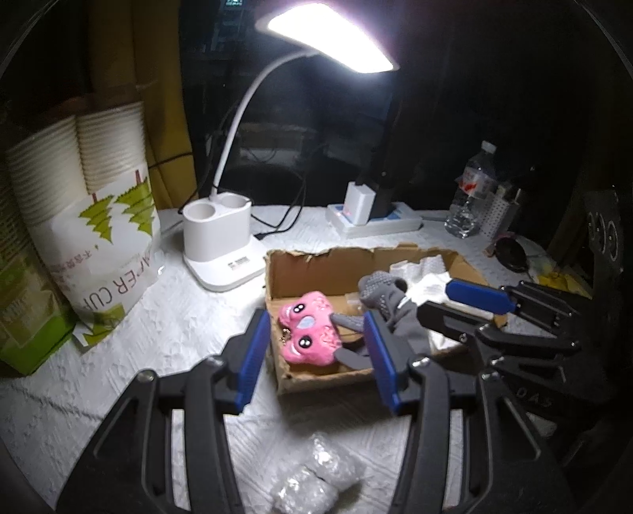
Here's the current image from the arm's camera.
deeper object, the spot at (222, 325) vs the lamp @ (222, 237): the lamp @ (222, 237)
bottle pixel: (470, 189)
point-to-point distance the spot at (359, 254)–the power strip @ (376, 221): 0.173 m
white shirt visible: nope
